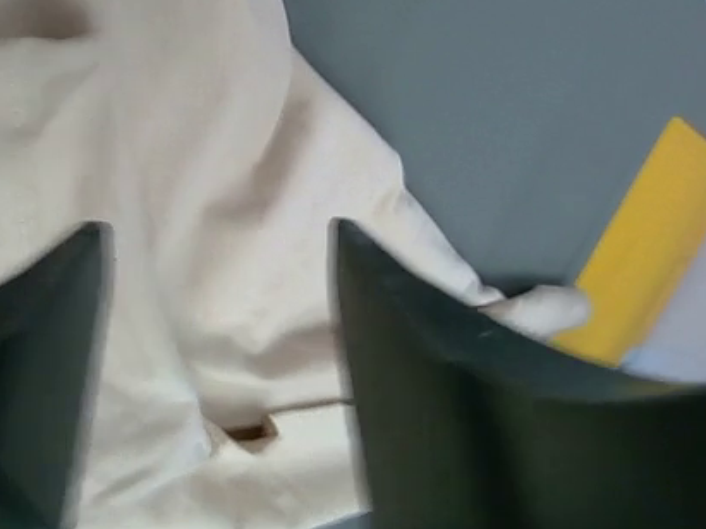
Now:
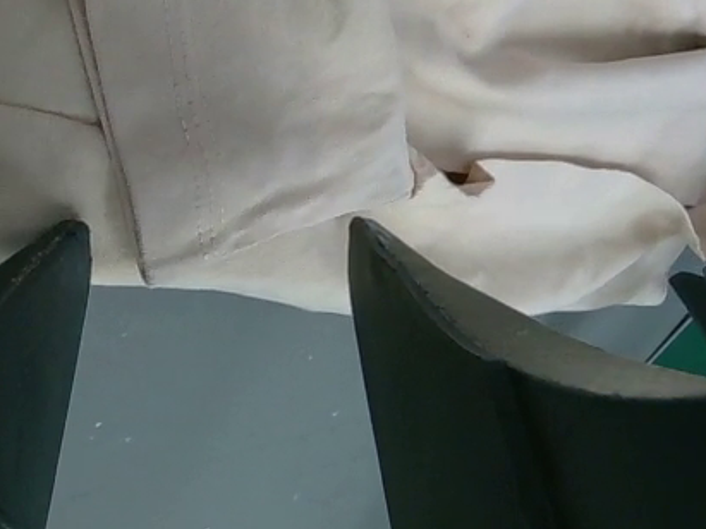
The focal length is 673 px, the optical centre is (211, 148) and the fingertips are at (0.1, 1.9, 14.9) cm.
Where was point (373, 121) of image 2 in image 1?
[179, 420]
